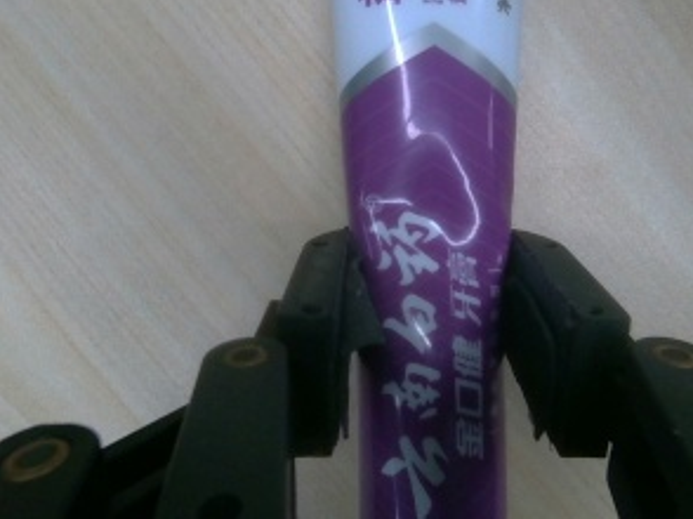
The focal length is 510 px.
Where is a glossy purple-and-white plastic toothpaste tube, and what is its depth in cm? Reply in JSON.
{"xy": [425, 5], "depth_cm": 8.0}
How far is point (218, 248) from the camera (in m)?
0.12
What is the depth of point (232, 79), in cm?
11.7
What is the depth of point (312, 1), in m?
0.12
